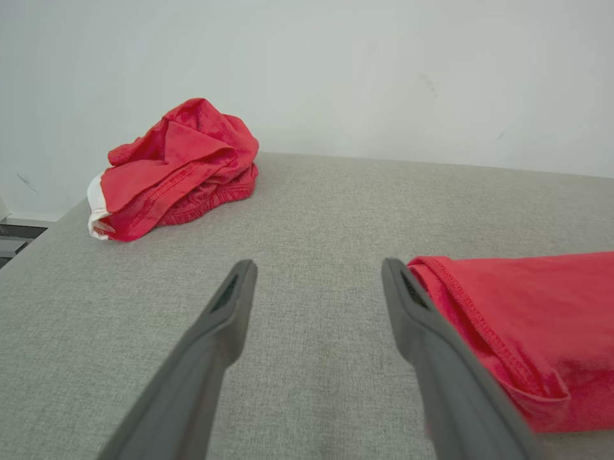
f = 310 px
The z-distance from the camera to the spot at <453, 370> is 7 cm.
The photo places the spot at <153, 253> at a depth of 27 cm.
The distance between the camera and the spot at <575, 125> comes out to 56 cm.
